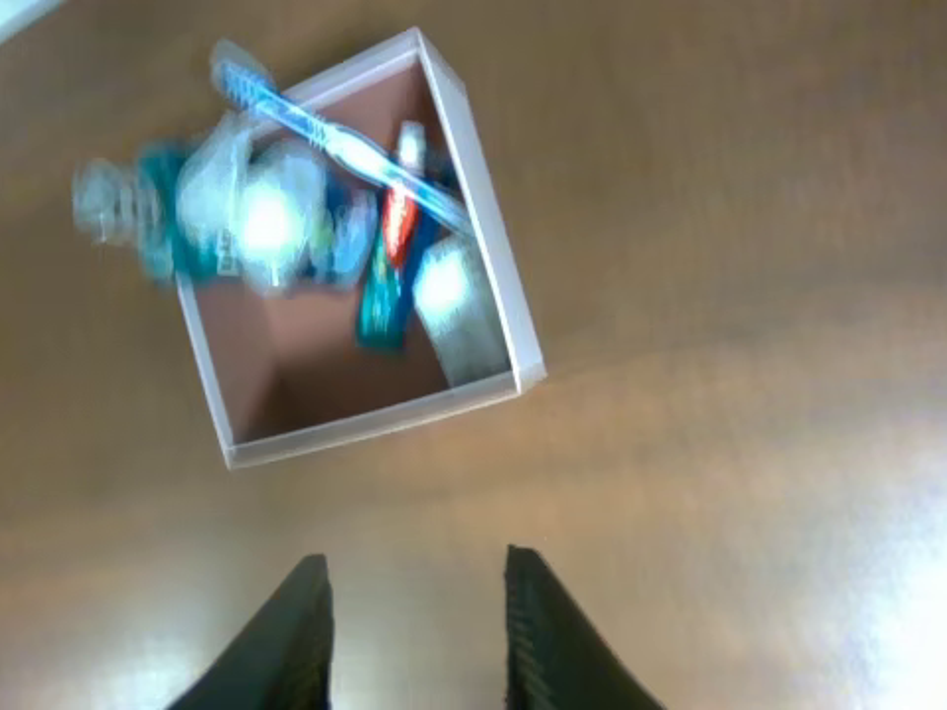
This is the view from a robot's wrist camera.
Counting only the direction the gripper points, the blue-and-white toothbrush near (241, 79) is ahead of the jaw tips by 32.5cm.
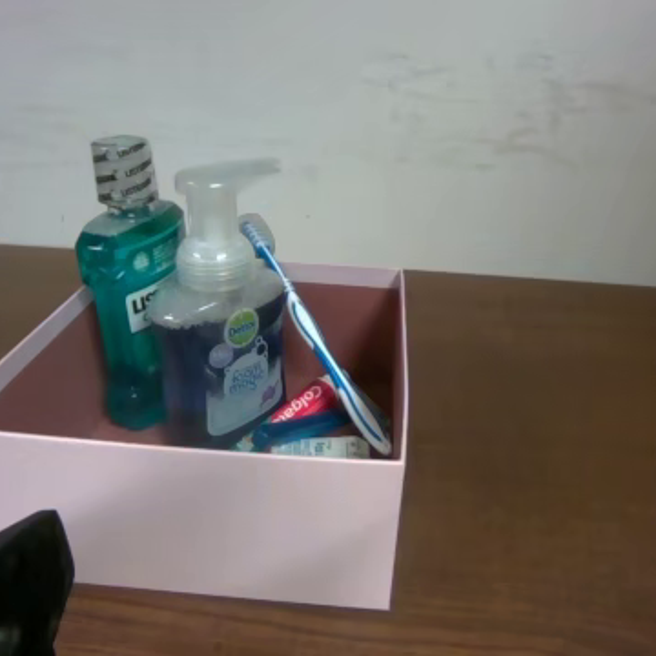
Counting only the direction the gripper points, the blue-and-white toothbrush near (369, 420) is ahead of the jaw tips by 22.1cm.
